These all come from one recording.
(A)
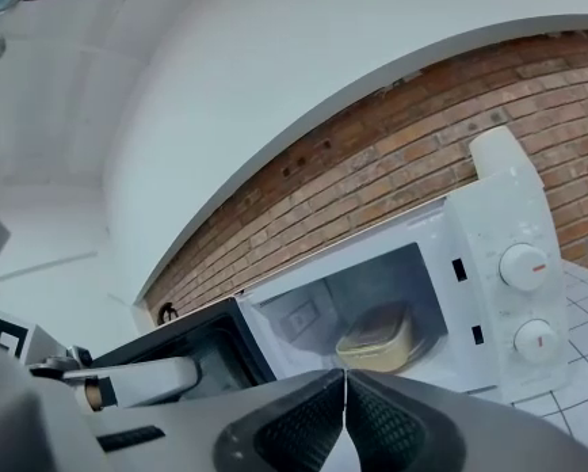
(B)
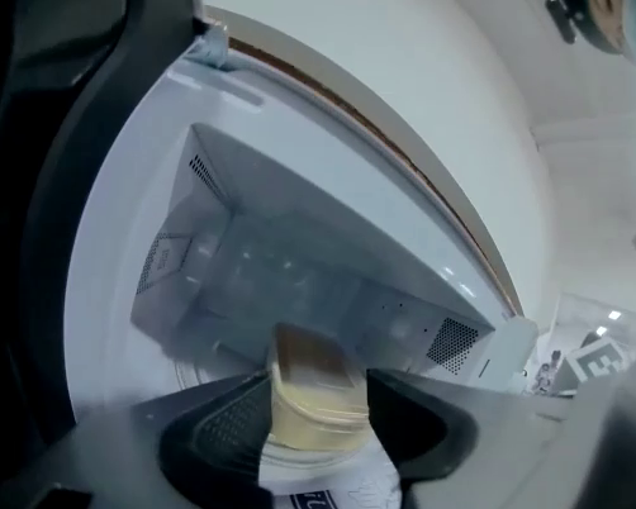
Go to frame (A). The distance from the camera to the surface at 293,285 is 281 millimetres.
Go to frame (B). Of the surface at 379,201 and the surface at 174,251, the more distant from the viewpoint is the surface at 174,251.
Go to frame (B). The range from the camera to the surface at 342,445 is 112 millimetres.
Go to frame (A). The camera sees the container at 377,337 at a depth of 258 millimetres.
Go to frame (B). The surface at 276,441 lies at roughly 109 millimetres from the camera.
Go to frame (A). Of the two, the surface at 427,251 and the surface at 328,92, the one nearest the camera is the surface at 427,251.
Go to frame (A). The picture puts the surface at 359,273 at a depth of 494 millimetres.
